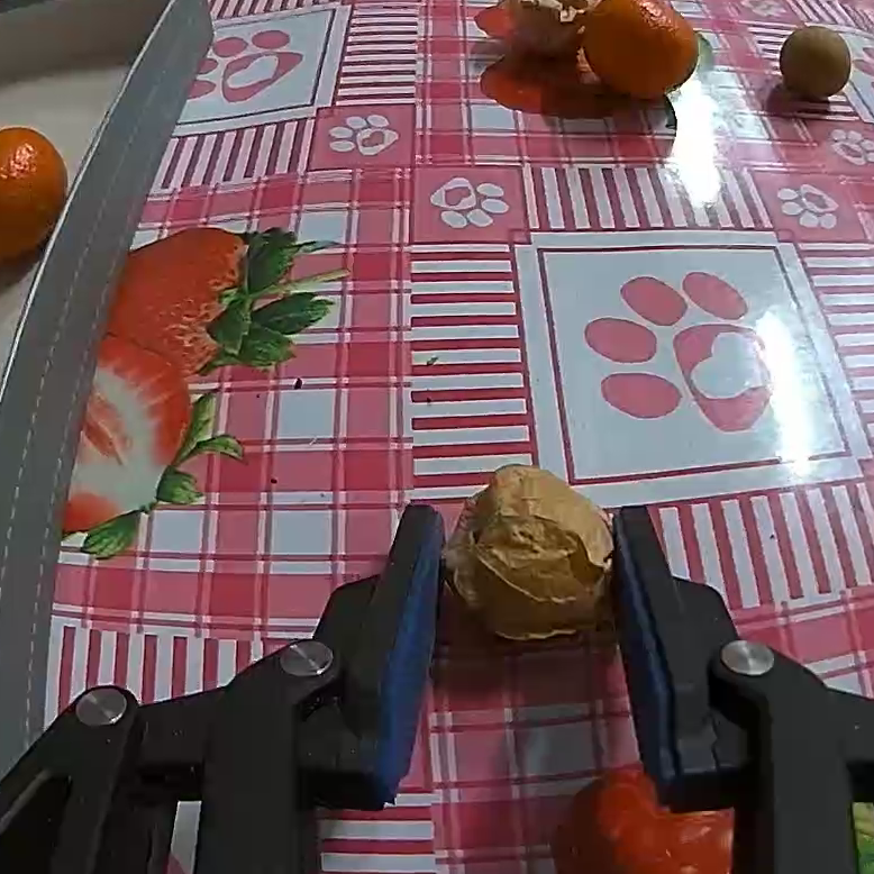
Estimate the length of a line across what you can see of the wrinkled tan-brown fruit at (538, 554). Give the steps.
True size ≈ 2.6 cm
Endpoints: (485, 625), (583, 496)
Size in pixels = √((583 − 485)² + (625 − 496)²) = 162 px
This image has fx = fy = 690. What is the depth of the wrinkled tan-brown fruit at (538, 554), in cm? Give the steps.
Depth = focal length × true size / size in pixels = 690 × 2.6 / 162 = 11.1 cm
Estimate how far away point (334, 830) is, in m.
0.094
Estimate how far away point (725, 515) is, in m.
0.131
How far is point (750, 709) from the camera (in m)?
0.068
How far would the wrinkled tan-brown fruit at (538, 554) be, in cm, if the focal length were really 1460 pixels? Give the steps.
Depth = focal length × true size / size in pixels = 1460 × 2.6 / 162 = 23.4 cm
